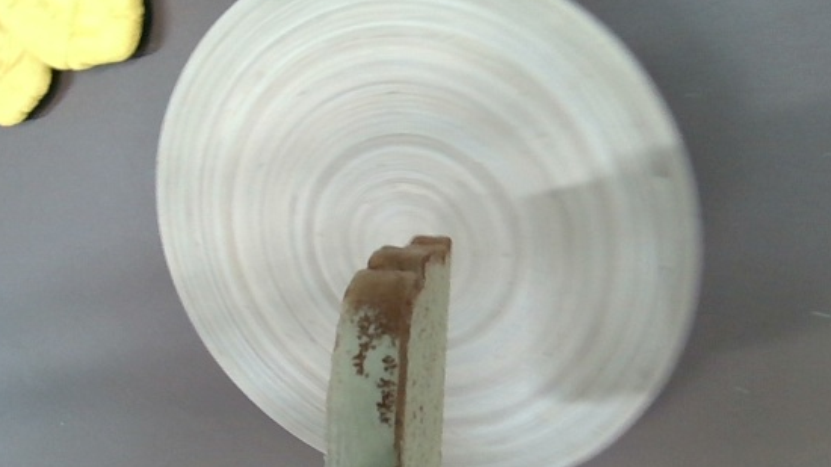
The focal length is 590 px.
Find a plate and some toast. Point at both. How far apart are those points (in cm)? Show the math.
Plate: at (558, 139), depth ≈ 27.5 cm
Toast: at (389, 395), depth ≈ 13.3 cm
Difference in the image plane ≈ 12.4 cm
Depth difference = 27.5 - 13.3 = 14.2 cm
Straight-line distance = sqrt(difference in the image plane^2 + depth difference^2) = sqrt(12.4^2 + 14.2^2) = 18.9 cm
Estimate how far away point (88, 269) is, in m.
0.461
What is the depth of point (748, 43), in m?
0.256
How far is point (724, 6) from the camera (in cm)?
25.3
